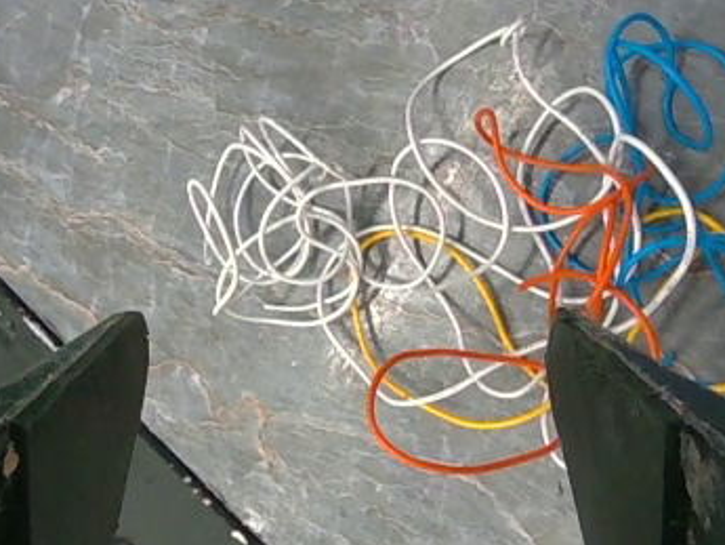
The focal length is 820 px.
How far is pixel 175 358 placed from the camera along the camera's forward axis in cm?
31.4

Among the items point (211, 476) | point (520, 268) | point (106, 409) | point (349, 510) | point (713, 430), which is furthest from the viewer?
point (211, 476)

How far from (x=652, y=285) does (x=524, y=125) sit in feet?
0.199

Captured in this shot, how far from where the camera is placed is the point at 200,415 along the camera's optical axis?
1.020ft

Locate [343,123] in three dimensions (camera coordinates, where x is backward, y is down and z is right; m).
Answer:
(-0.277, -0.051, -0.006)

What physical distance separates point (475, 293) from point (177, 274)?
11.8cm

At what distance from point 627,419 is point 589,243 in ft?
0.461

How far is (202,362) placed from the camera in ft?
1.013

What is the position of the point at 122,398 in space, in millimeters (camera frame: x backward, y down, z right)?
(-134, 20, -39)

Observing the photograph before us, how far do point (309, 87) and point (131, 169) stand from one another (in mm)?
85

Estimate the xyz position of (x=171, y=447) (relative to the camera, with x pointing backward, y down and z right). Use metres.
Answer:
(-0.318, 0.067, -0.073)

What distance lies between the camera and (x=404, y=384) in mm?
274

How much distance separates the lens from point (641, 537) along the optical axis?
0.106m

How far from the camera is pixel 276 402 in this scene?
0.970 feet

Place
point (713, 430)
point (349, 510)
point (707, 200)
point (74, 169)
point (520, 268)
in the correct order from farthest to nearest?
1. point (74, 169)
2. point (349, 510)
3. point (520, 268)
4. point (707, 200)
5. point (713, 430)

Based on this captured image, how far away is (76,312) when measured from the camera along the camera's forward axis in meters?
0.335

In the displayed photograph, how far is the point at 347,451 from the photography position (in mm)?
284

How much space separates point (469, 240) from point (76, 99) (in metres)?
0.175

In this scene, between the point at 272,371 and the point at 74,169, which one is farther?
the point at 74,169

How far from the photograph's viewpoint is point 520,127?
250 millimetres

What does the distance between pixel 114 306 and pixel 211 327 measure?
0.156ft

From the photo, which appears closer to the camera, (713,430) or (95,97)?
(713,430)
